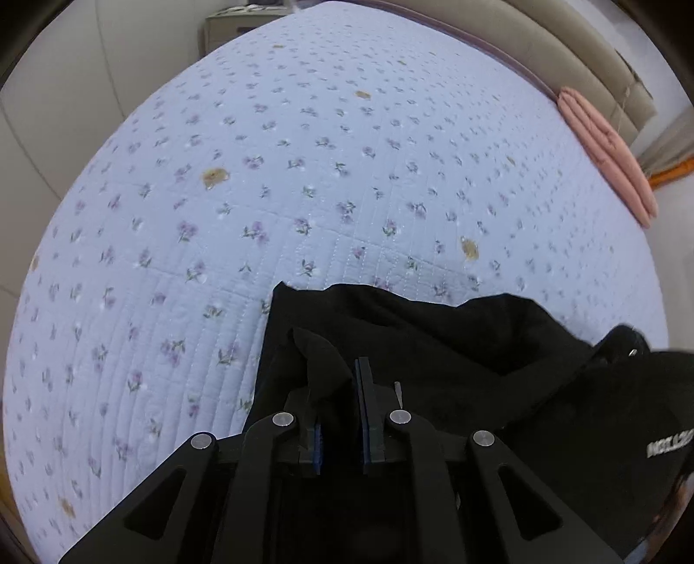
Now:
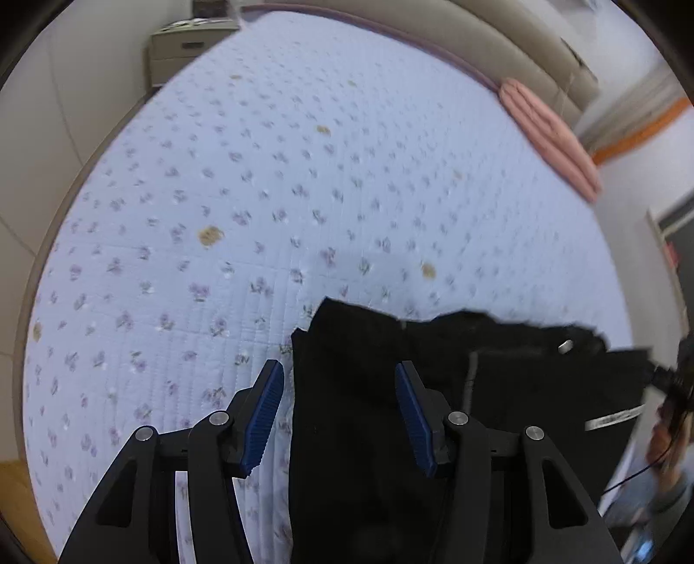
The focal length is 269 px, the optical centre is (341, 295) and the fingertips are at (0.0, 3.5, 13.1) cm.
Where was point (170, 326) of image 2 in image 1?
[147, 264]
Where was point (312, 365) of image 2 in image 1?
[295, 334]
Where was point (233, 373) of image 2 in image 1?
[199, 326]
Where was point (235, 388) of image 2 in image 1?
[198, 344]
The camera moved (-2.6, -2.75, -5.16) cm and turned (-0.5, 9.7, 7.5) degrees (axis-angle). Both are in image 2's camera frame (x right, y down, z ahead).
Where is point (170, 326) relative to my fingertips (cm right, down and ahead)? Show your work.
Match in image 1: (147, 264)
Lens distortion: too large to triangulate
Estimated depth ≈ 17.5 cm
Right of the camera ≈ -13.1 cm
Down from the camera ≈ 2.4 cm
From the fingertips = (right, down, depth) - fingertips = (-13.1, 2.4, 17.5) - (0.0, 3.5, 13.1) = (-13.1, -1.1, 4.4) cm
Is that point where the fingertips would close? no
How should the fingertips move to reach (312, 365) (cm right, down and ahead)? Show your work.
Match in image 1: (295, 334)
Lens distortion: small
Without the rotation = (295, 334) rotated by (0.5, -9.7, -7.5) degrees = (252, 342)
Parallax in x = 252 - 312 = -60 px
Pixels from centre = 252 - 341 = -89 px
Depth = (focal length × move right - pixels from centre × move ahead) / parallax = (269 × (-2.6) - (-89) × (-5.16)) / (-60) = (-699.4 - 459.24) / (-60) = -1158.64 / (-60) = 19.3 cm
Right of the camera = (x - centre x) × depth / focal length = (312 - 341) × 19.3 / 269 = -2.1 cm
Down from the camera = (y - centre y) × depth / focal length = (365 - 295) × 19.3 / 269 = 5.0 cm
From the fingertips = (right, down, depth) - fingertips = (-2.1, 5.0, 19.3) - (0.0, 3.5, 13.1) = (-2.1, 1.5, 6.2) cm
Is that point where the fingertips would close? no
